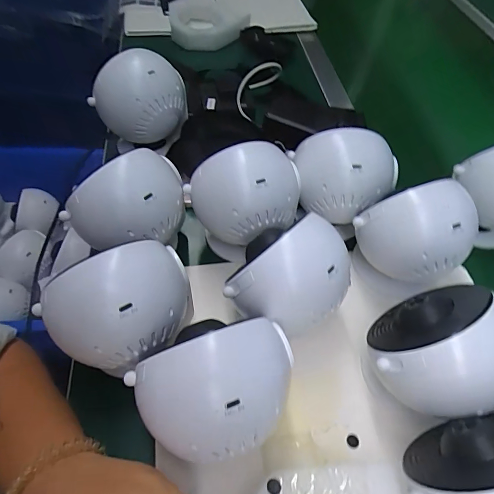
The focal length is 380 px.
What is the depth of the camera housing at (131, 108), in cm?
45.8
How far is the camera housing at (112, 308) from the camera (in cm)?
27.7
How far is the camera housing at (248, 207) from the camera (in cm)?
37.3
